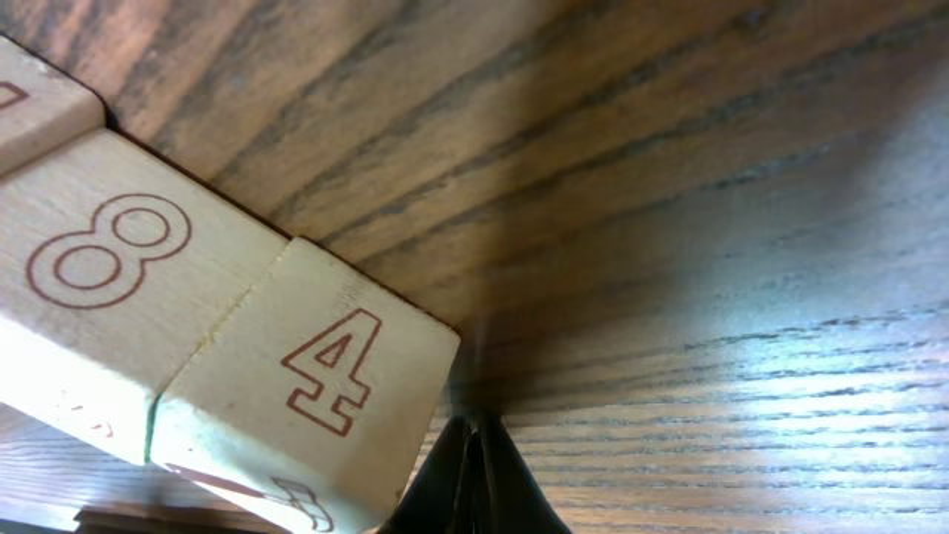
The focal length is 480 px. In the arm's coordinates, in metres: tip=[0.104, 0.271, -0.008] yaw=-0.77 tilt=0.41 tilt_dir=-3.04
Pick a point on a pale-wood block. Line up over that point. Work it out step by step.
Pale-wood block: at (51, 110)
Going straight down, the gripper lands at: (474, 426)
Error right in the picture ≈ -0.056 m
Error up in the picture ≈ 0.063 m
Picture right, in the arm's axes = (cos(yaw), sin(yaw)) = (cos(-0.77), sin(-0.77)) = (0.718, -0.696)
Picture up, in the arm's axes = (-sin(yaw), cos(yaw)) = (0.696, 0.718)
Move = error right × picture right + error up × picture up = -0.056 × (0.718, -0.696) + 0.063 × (0.696, 0.718) = (0.004, 0.084) m
Goal = tip + move = (0.104, 0.271) + (0.004, 0.084) = (0.108, 0.355) m
Length of the move = √(0.004² + 0.084²) = 0.084 m
Already lined up (within 0.02 m)? 0.084 ≥ 0.02, so no
